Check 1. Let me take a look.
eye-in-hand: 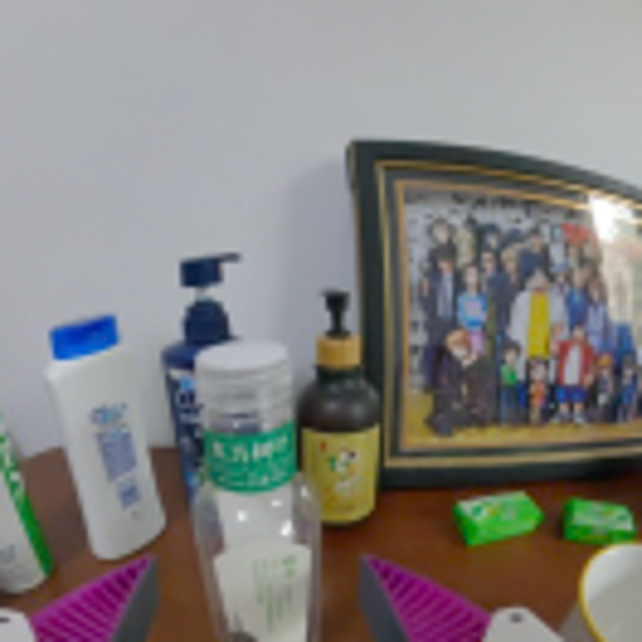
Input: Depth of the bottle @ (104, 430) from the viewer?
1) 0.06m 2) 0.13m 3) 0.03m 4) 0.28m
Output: 4
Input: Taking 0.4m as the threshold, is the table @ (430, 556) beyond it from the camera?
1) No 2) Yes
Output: 1
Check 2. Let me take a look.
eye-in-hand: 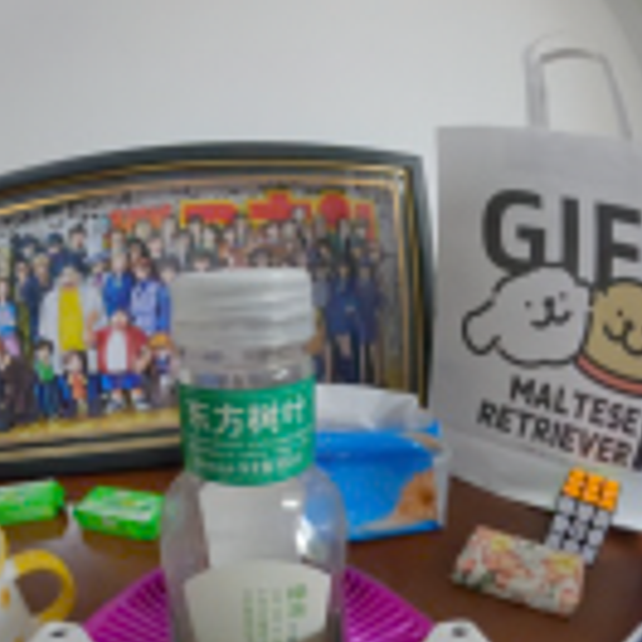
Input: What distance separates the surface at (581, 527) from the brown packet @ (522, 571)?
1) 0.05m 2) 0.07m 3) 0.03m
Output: 2
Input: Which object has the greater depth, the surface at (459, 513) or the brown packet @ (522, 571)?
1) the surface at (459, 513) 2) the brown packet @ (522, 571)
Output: 1
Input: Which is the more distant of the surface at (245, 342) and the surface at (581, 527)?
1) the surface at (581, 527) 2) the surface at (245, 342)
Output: 1
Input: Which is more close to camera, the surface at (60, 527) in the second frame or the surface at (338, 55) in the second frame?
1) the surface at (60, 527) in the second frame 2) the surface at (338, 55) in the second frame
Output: 1
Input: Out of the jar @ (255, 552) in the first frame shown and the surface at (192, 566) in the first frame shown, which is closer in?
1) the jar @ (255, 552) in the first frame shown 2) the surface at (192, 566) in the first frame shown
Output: 1
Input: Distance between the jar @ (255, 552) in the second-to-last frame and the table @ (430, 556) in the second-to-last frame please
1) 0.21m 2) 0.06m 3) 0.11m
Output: 1
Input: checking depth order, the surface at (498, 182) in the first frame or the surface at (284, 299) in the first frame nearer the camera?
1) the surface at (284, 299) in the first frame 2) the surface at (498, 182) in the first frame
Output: 2
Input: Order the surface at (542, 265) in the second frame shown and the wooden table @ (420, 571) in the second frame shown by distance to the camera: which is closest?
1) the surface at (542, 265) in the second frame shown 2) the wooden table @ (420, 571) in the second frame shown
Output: 2
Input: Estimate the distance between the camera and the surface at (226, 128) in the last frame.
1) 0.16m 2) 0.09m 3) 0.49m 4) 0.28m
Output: 3
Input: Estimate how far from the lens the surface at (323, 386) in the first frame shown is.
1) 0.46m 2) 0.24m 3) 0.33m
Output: 3
